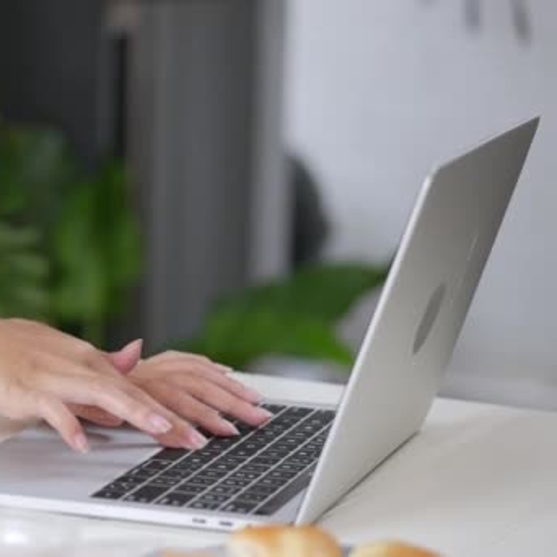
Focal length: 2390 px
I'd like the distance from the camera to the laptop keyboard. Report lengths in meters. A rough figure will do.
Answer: 1.3 m
